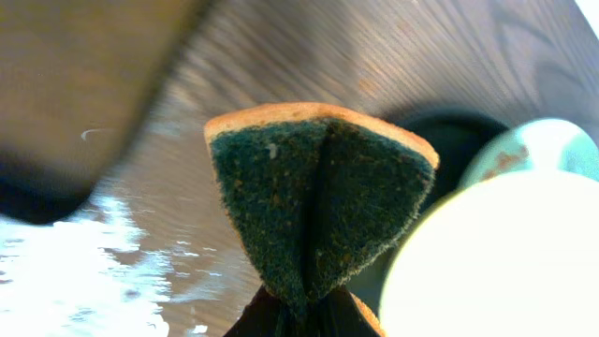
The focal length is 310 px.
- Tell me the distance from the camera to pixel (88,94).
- Relative to the camera, pixel (88,94) sits at a depth of 7.2 in.
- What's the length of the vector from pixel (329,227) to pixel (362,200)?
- The actual distance between pixel (329,227) and pixel (362,200) is close to 0.4 in.
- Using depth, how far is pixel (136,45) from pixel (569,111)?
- The straight-line distance between pixel (136,45) and pixel (569,111) is 19.2 in.
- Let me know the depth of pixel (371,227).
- The photo places pixel (371,227) at a depth of 2.5 in.
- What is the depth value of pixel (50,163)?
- The camera is separated from pixel (50,163) by 7.1 in.
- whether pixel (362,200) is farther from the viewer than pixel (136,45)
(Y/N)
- N
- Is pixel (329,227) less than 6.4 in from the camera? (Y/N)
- Y
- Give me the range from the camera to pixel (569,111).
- Pixel (569,111) is at a depth of 15.2 in.
